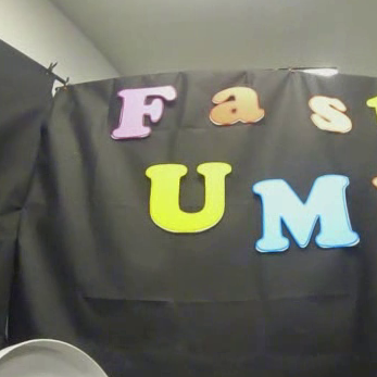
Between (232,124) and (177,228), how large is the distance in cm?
59.8

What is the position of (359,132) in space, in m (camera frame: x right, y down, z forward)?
(0.715, -0.309, 1.404)

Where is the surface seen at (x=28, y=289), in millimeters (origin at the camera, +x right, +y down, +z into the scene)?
(-571, 377, 1120)

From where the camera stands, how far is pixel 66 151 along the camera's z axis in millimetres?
1430

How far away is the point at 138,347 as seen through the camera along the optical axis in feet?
3.43

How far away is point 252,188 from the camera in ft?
4.29

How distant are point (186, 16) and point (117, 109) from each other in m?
1.59

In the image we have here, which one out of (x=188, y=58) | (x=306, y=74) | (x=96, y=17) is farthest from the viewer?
(x=188, y=58)

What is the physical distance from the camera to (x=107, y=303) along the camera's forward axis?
112.2 cm

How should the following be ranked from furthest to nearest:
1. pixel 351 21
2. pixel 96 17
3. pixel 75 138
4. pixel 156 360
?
pixel 96 17 > pixel 351 21 > pixel 75 138 > pixel 156 360

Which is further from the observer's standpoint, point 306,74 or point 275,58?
point 275,58

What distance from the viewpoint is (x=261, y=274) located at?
1.13 metres

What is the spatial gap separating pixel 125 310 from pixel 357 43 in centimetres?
272.2

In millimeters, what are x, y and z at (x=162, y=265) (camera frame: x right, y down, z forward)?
(-90, 298, 1184)

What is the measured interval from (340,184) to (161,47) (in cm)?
236.5

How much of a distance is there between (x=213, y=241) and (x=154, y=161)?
0.46 metres

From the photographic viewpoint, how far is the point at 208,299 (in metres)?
1.10

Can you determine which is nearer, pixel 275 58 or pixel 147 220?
pixel 147 220

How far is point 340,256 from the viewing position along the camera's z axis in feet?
3.65

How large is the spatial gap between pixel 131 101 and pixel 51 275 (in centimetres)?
96.6

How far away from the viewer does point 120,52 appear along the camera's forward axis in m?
3.07

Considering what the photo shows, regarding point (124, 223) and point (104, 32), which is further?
point (104, 32)

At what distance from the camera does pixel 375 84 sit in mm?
1599
